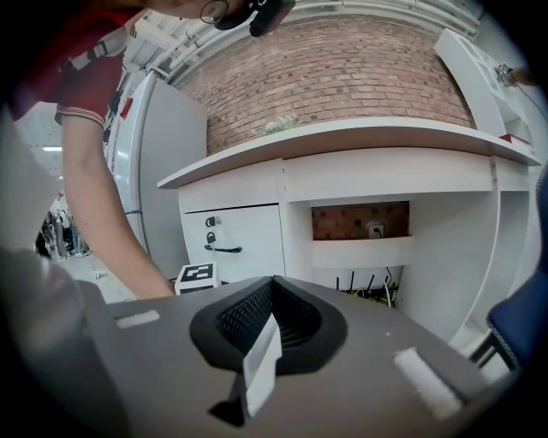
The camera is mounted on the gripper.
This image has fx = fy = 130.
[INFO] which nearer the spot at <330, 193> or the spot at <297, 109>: spot at <330, 193>
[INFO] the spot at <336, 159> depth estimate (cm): 19.6
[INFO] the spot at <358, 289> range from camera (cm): 65.2
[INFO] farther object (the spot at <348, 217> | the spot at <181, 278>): spot at <348, 217>
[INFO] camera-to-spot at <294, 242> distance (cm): 27.3
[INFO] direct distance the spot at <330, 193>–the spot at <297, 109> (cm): 80.1
